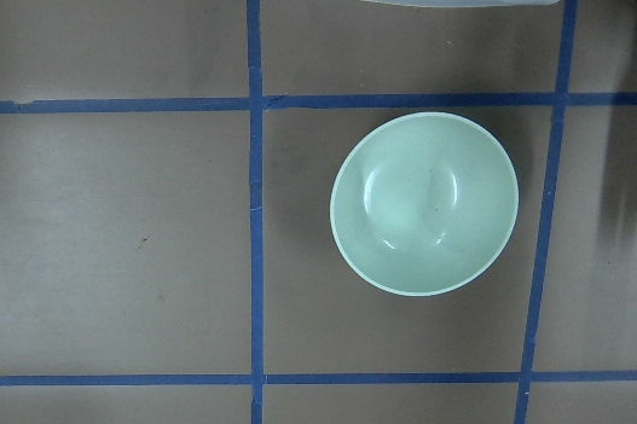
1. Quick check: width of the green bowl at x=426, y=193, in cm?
13.5 centimeters
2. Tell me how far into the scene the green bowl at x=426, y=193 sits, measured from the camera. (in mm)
454 millimeters
